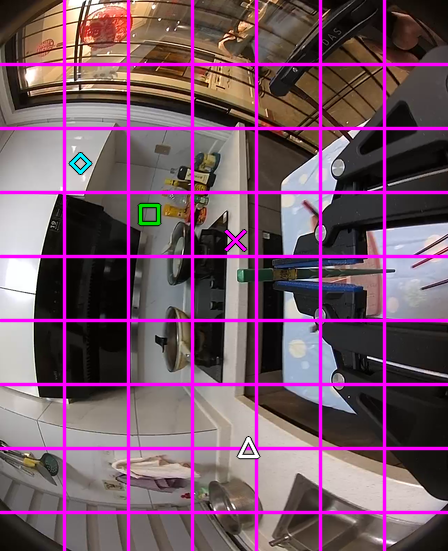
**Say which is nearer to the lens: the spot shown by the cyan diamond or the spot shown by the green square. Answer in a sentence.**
The spot shown by the cyan diamond is closer to the camera.

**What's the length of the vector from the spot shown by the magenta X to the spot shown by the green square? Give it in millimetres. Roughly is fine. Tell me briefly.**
Somewhere around 731 millimetres.

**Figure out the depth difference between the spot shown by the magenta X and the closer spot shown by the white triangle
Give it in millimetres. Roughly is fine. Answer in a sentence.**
That's about 290 millimetres.

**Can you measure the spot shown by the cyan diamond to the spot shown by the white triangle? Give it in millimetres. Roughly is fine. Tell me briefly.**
1398 millimetres

